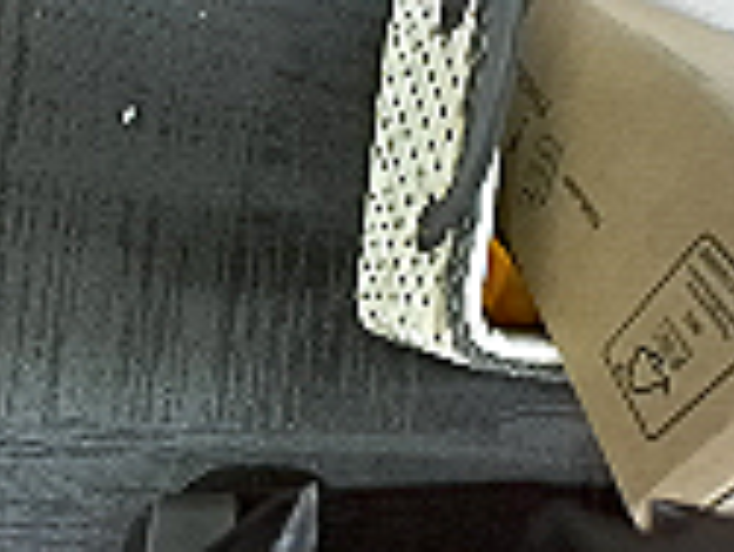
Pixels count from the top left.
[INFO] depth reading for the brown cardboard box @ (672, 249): 22 cm
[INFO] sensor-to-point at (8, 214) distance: 37 cm
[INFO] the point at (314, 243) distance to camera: 43 cm
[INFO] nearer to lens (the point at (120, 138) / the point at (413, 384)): The point at (120, 138)
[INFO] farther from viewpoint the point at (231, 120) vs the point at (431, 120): The point at (231, 120)
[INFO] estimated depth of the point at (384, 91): 42 cm
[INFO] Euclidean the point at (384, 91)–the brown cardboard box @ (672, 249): 27 cm
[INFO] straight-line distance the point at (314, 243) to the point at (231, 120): 11 cm
